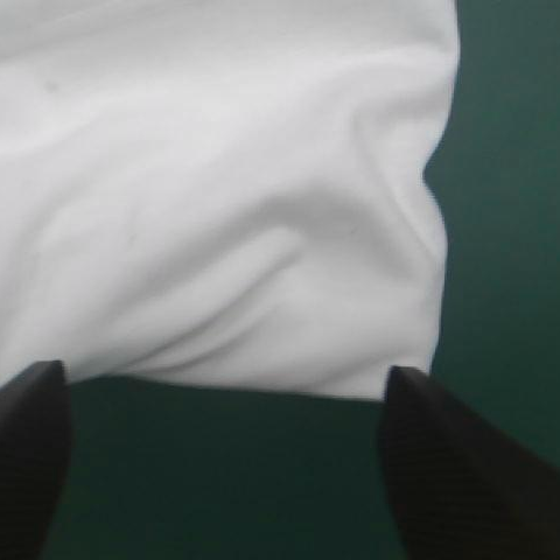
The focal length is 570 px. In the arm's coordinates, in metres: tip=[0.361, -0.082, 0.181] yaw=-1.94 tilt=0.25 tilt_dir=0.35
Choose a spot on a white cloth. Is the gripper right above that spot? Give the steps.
White cloth: at (120, 189)
Where the gripper would land: (258, 312)
Error right in the image ≈ -0.047 m
Error up in the image ≈ 0.040 m
Image right, in the arm's axes = (cos(yaw), sin(yaw)) = (cos(-1.94), sin(-1.94)) = (-0.361, -0.933)
Image up, in the arm's axes = (-sin(yaw), cos(yaw)) = (0.933, -0.361)
Move = error right × image right + error up × image up = -0.047 × (-0.361, -0.933) + 0.040 × (0.933, -0.361) = (0.054, 0.029) m
Target = tip + move = (0.361, -0.082) + (0.054, 0.029) = (0.415, -0.053) m
Length of the move = √(0.054² + 0.029²) = 0.061 m
Lined up (within 0.02 m)? 0.061 ≥ 0.02, so no
